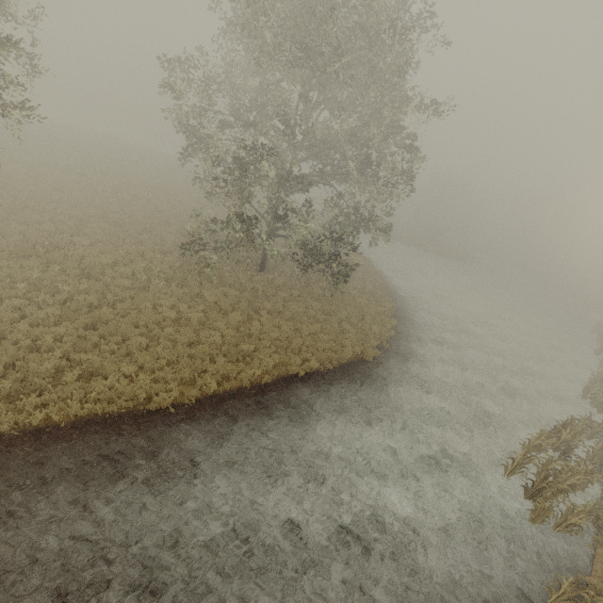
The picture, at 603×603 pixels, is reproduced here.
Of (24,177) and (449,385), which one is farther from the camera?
(24,177)

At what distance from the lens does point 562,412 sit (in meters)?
19.1

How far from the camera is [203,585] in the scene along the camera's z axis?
679cm

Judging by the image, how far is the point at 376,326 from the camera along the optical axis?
19000mm

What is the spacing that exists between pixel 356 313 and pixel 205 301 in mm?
9883

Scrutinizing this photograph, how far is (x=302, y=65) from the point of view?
12.3 meters

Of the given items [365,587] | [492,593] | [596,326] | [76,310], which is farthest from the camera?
[596,326]

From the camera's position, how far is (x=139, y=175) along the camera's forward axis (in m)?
32.5

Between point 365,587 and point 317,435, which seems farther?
point 317,435

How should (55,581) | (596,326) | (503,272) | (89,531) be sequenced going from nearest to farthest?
(55,581) → (89,531) → (596,326) → (503,272)

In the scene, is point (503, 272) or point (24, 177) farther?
point (503, 272)

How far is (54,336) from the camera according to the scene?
35.9 ft

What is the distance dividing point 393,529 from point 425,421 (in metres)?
5.70

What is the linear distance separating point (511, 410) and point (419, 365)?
555 centimetres

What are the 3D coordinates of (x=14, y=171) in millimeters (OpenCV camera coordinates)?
(-21113, -9534, 22188)

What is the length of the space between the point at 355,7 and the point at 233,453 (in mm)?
17051

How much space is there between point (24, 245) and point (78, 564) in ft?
47.0
